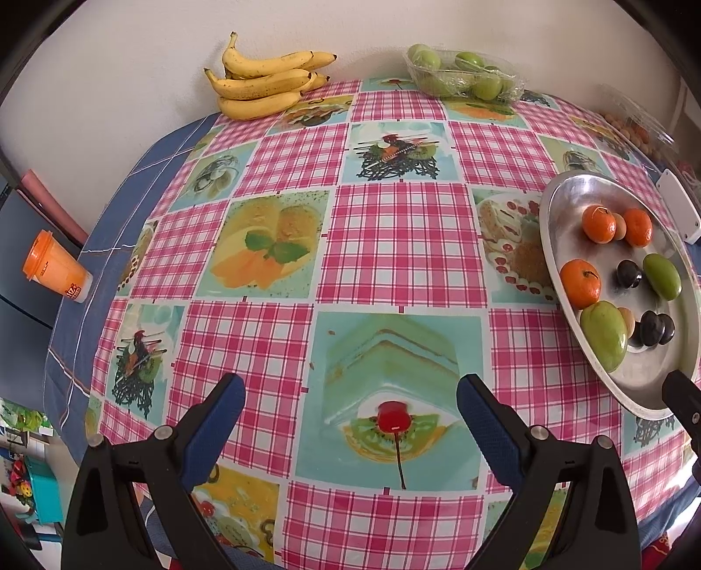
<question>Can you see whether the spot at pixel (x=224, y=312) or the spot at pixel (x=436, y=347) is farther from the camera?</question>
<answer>spot at pixel (x=224, y=312)</answer>
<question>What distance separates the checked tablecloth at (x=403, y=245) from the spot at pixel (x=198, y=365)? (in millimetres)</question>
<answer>190</answer>
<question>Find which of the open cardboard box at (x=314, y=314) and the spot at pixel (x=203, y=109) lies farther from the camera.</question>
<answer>not in the image</answer>
